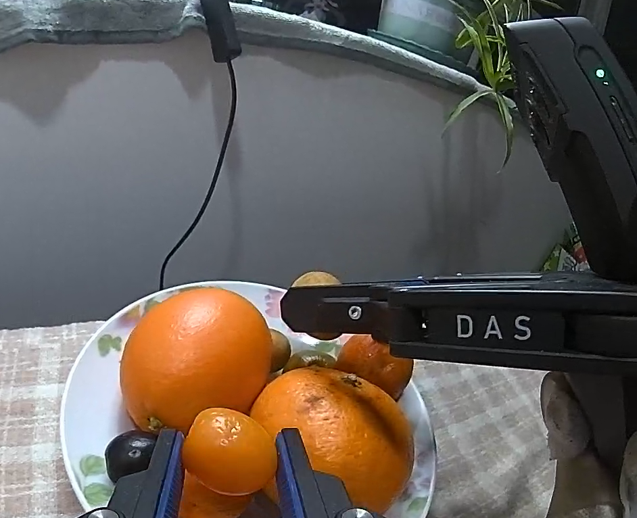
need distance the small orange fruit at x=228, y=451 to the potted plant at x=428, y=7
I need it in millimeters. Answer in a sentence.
The distance from the small orange fruit at x=228, y=451 to the potted plant at x=428, y=7 is 510 mm.
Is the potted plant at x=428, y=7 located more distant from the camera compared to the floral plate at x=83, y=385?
Yes.
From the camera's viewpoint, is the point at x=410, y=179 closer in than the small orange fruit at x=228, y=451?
No.
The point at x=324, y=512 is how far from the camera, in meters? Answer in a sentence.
From where the picture was taken, the point at x=324, y=512 is about 0.076 m away.
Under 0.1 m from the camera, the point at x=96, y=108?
No.
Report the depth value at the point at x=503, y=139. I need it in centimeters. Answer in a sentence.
From the lens, the point at x=503, y=139 is about 51.4 cm away.
